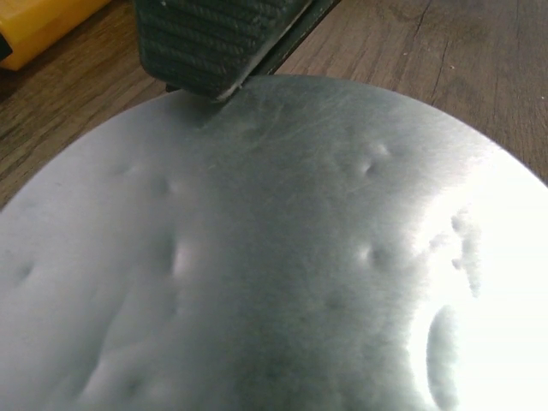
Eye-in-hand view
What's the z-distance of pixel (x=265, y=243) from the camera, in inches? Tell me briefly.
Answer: Measured from the camera, pixel (x=265, y=243) is 1.7 inches away.
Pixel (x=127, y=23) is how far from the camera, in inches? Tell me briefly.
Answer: From where the picture was taken, pixel (x=127, y=23) is about 8.4 inches away.
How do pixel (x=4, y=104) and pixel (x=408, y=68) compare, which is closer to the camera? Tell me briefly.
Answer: Depth-wise, of pixel (x=4, y=104) and pixel (x=408, y=68), the nearer is pixel (x=4, y=104).
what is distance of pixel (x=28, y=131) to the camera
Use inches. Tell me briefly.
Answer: Pixel (x=28, y=131) appears at a camera distance of 6.0 inches.
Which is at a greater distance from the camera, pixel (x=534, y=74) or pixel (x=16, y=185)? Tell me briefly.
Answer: Of pixel (x=534, y=74) and pixel (x=16, y=185), the more distant from the viewpoint is pixel (x=534, y=74).
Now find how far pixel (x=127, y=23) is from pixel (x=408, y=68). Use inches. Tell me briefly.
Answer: Pixel (x=127, y=23) lies at a distance from pixel (x=408, y=68) of about 7.0 inches.
